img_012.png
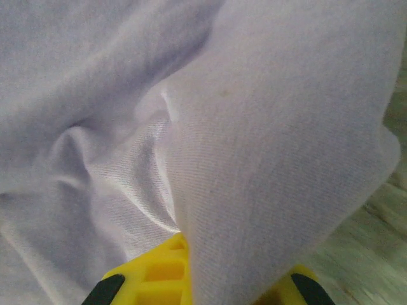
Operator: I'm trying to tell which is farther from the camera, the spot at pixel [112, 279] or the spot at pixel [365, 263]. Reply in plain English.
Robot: Of the spot at pixel [112, 279] and the spot at pixel [365, 263], the one sitting further away is the spot at pixel [365, 263].
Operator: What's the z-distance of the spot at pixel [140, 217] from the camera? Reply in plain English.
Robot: The picture puts the spot at pixel [140, 217] at a depth of 14 centimeters.
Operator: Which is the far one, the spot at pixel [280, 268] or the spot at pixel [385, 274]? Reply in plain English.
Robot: Between the spot at pixel [385, 274] and the spot at pixel [280, 268], the one that lies farther from the camera is the spot at pixel [385, 274].
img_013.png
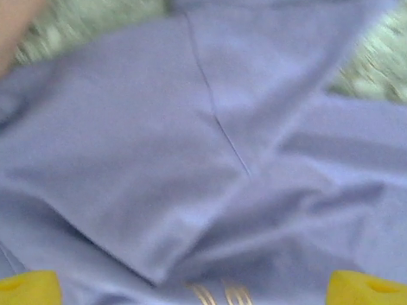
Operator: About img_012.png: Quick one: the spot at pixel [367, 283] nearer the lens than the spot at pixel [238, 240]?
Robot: no
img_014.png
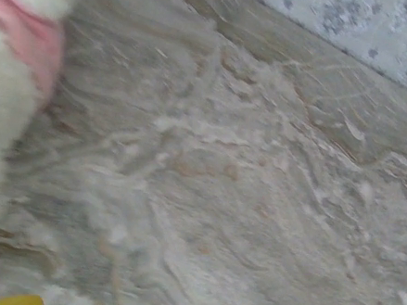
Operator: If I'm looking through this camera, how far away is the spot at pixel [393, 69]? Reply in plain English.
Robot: The depth of the spot at pixel [393, 69] is 43 centimeters.
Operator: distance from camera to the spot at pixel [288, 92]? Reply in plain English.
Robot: The spot at pixel [288, 92] appears at a camera distance of 38 centimeters.
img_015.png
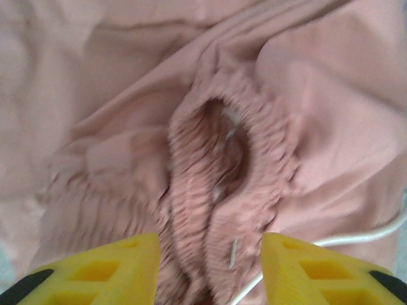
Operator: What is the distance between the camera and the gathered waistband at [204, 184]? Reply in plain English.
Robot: From the look of it, the gathered waistband at [204, 184] is 15 centimeters from the camera.
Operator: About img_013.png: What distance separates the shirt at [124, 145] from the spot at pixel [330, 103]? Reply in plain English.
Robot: distance from the shirt at [124, 145] to the spot at pixel [330, 103] is roughly 14 centimeters
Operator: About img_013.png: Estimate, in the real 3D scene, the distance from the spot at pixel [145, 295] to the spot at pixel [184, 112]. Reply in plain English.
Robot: Measured in 3D, the distance from the spot at pixel [145, 295] to the spot at pixel [184, 112] is 11 centimeters.
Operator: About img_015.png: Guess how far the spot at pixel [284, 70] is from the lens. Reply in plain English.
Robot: The estimated depth of the spot at pixel [284, 70] from the camera is 13 centimeters.
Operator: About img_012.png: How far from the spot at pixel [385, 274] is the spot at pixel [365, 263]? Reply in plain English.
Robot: The vector from the spot at pixel [365, 263] to the spot at pixel [385, 274] has a length of 1 centimeter.
